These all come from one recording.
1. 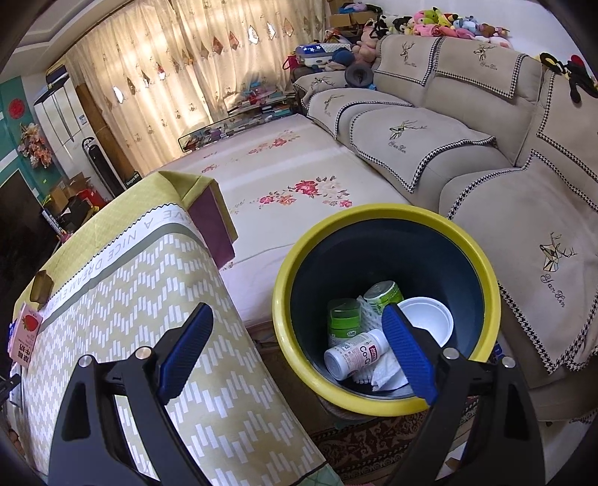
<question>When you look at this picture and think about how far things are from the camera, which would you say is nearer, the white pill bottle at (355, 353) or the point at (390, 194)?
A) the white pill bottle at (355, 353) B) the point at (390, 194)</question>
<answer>A)</answer>
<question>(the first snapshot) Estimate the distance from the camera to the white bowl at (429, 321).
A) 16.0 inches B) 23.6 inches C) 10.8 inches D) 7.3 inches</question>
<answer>C)</answer>
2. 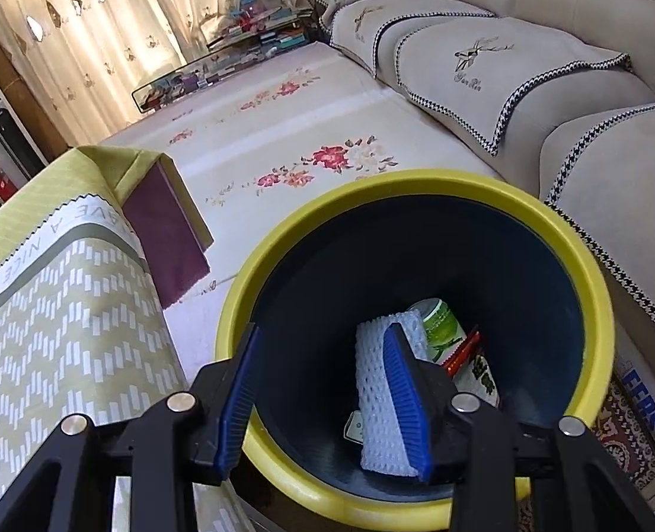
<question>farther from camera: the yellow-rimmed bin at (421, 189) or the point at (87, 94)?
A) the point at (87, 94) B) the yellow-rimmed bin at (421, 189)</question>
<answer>A)</answer>
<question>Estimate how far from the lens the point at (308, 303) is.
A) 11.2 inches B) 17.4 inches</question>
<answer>A)</answer>
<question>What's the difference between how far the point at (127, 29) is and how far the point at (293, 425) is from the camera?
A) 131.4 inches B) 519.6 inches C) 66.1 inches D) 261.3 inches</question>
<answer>C)</answer>
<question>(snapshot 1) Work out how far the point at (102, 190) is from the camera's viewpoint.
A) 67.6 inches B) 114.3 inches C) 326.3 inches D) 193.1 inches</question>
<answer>A)</answer>
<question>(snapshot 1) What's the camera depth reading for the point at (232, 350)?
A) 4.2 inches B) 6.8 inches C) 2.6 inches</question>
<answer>B)</answer>
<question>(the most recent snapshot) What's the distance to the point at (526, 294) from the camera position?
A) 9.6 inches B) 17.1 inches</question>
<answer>A)</answer>
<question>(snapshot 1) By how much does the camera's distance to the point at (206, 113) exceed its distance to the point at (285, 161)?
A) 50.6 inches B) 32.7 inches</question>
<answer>B)</answer>
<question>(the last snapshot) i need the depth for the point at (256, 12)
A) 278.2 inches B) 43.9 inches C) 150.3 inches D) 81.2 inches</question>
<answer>D)</answer>
